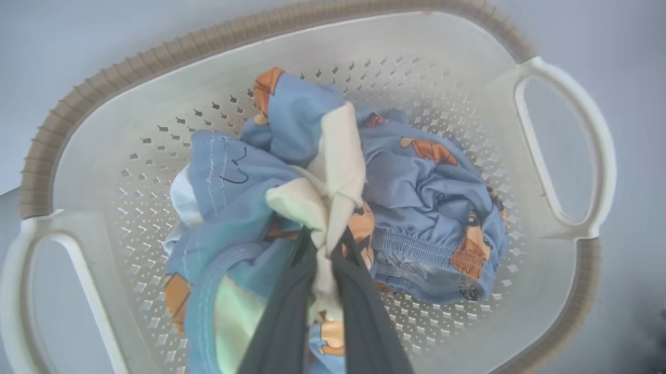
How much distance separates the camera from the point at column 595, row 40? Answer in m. It's roughly 0.28 metres from the lens.
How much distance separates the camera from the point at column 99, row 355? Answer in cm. 25 centimetres.
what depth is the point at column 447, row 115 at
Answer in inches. Roughly 9 inches from the viewpoint.
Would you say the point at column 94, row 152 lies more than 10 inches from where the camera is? Nope
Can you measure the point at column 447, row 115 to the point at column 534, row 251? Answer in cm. Looks like 13 centimetres.
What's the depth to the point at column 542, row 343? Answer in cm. It's about 17 centimetres away.
